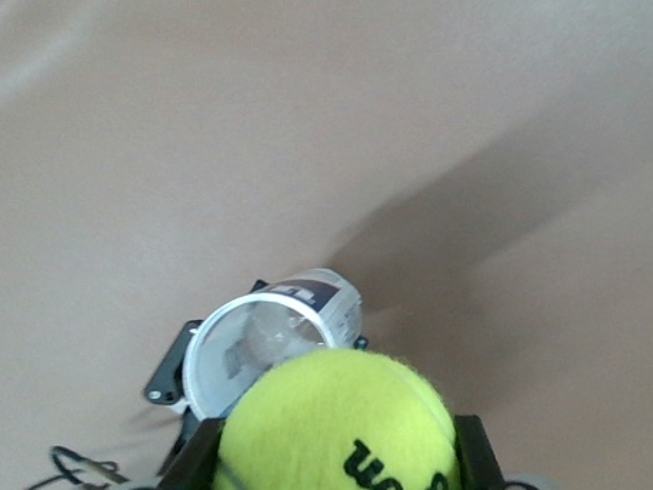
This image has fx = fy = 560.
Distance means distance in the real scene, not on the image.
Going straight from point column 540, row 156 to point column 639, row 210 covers 90 mm.
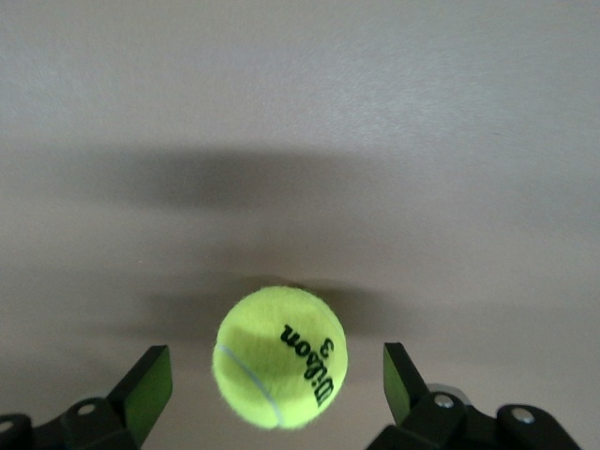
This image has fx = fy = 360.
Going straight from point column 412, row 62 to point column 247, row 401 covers 179 mm.
